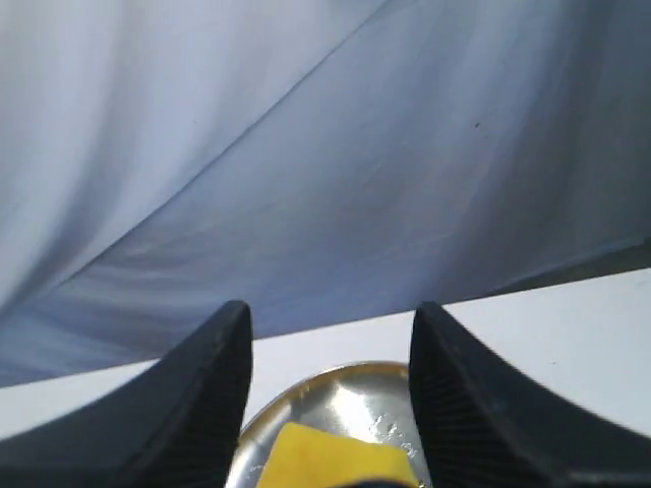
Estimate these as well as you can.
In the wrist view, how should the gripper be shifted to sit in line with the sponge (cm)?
right 0.9 cm, then down 20.9 cm
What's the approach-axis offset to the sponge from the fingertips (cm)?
18.0 cm
